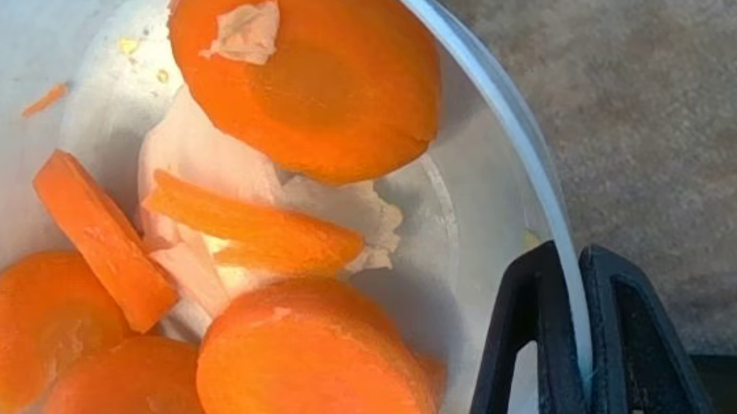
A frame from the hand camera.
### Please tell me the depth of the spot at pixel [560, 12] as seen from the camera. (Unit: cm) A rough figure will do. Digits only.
70

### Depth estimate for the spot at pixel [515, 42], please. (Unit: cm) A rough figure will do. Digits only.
72

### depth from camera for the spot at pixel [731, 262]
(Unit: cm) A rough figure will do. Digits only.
71

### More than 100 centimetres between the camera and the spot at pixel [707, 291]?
no

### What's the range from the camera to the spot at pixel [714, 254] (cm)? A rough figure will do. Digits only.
71

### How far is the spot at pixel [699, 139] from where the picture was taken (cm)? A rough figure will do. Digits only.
69

